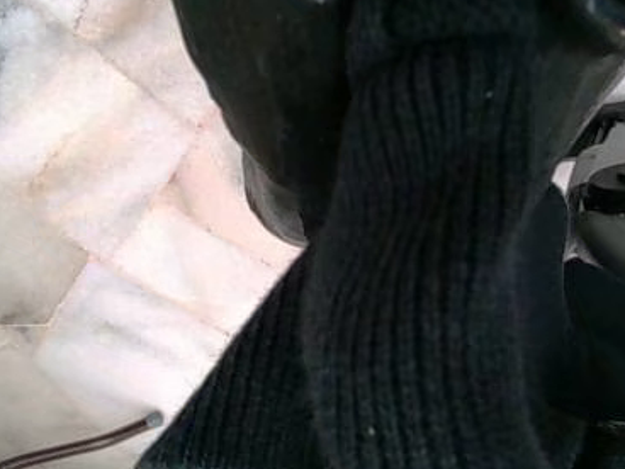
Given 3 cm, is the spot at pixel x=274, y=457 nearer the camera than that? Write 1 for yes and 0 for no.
0
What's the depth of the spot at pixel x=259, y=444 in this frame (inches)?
2.7 in or so.
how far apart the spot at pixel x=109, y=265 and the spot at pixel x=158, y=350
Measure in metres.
The distance is about 0.147 m.
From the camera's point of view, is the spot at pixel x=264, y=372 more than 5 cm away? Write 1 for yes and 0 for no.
1
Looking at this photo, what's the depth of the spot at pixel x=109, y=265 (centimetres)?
Looks like 96.0 cm.
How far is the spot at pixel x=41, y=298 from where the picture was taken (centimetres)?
Roughly 100.6 cm.
